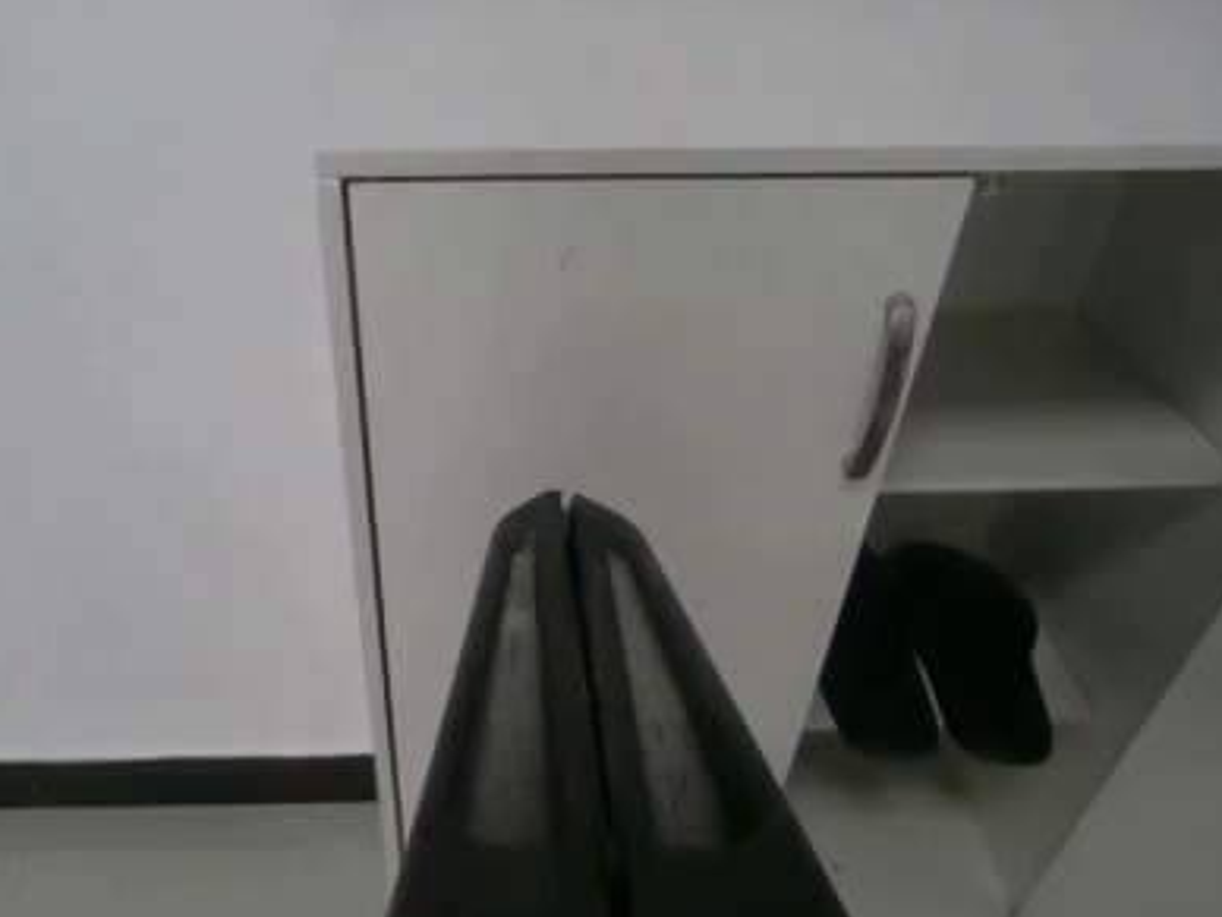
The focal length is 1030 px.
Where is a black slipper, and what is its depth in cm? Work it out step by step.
Pixel: (977, 619)
Endpoints: (924, 666), (1034, 636)
Span in the image = sqrt((1034 - 924)**2 + (666 - 636)**2) = 114 px
Actual span ~ 9.9 cm
Distance = focal length * actual span / span in the image = 1030 * 9.9 / 114 = 89.4 cm
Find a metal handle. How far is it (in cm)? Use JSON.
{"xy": [902, 313], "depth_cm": 48.2}
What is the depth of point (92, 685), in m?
1.084
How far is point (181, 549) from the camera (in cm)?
96.6
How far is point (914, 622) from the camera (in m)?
0.869
